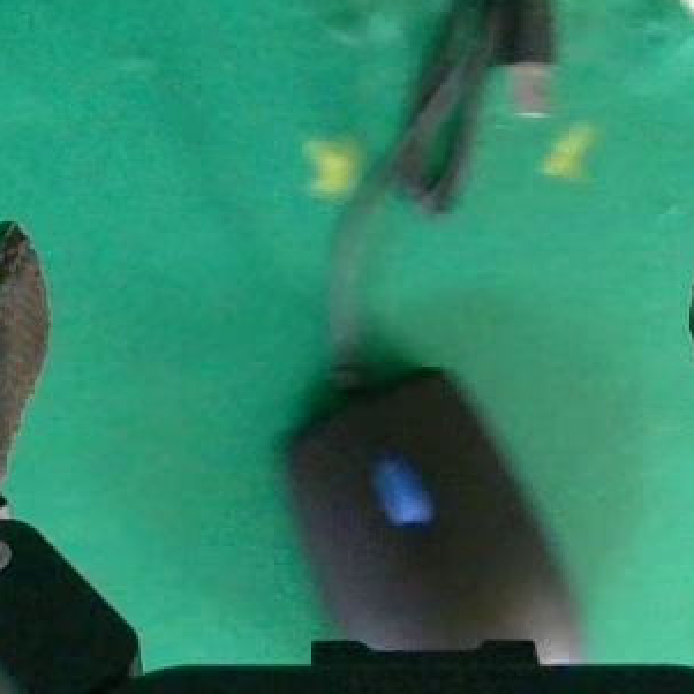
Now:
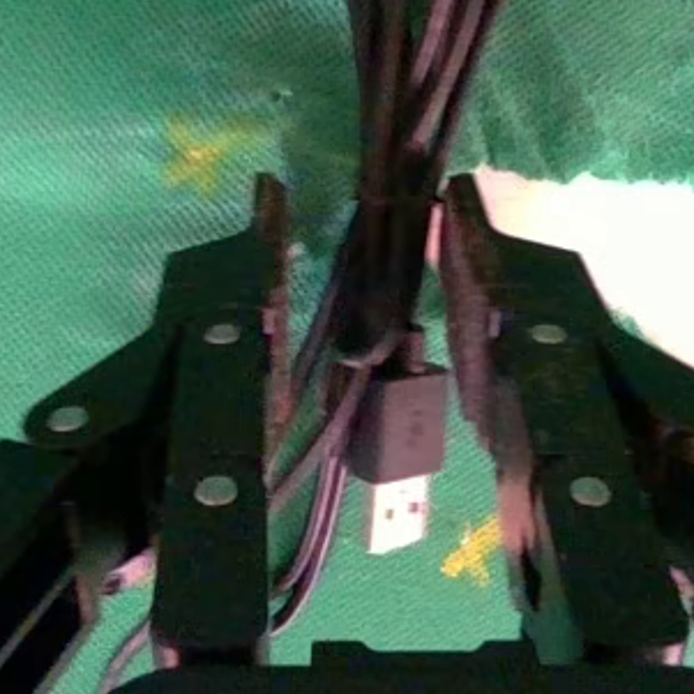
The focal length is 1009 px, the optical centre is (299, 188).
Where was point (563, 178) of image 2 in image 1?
out of view
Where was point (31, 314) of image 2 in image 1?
out of view
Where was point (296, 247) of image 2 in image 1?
out of view
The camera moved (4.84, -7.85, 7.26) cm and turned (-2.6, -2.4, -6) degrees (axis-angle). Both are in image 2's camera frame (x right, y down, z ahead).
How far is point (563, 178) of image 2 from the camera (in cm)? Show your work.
Match in image 1: out of view, so can't triangulate
Depth by eye ≈ 16.9 cm
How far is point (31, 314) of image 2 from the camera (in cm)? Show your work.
Match in image 1: out of view, so can't triangulate
Depth by eye ≈ 16.6 cm
